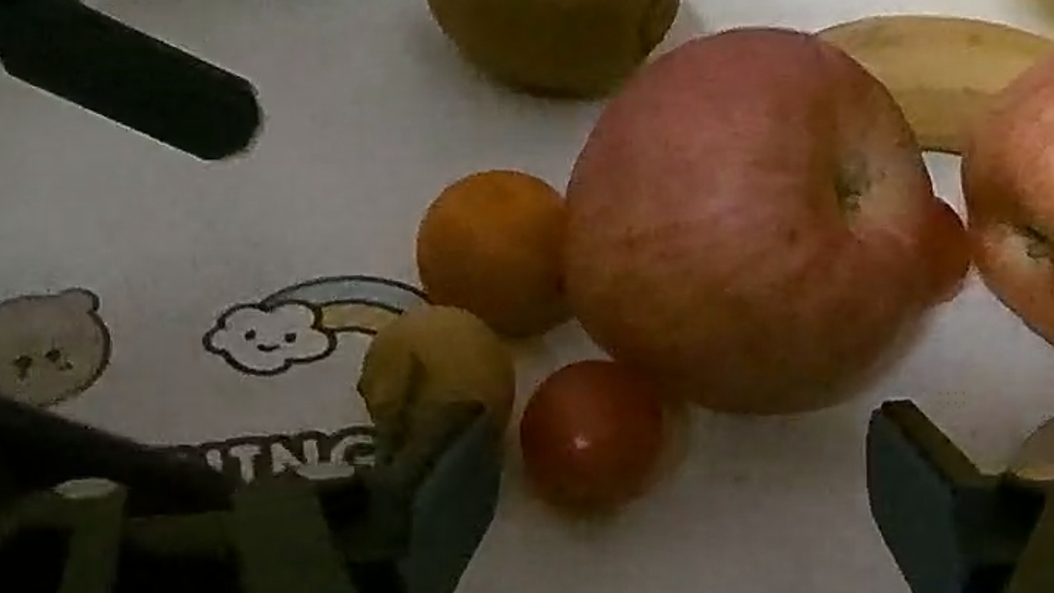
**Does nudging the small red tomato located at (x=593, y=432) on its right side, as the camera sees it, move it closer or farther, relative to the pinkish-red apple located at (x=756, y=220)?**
Farther

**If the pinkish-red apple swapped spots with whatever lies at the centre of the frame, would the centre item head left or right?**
Right

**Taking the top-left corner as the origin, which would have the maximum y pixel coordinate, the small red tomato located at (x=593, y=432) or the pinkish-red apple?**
The small red tomato

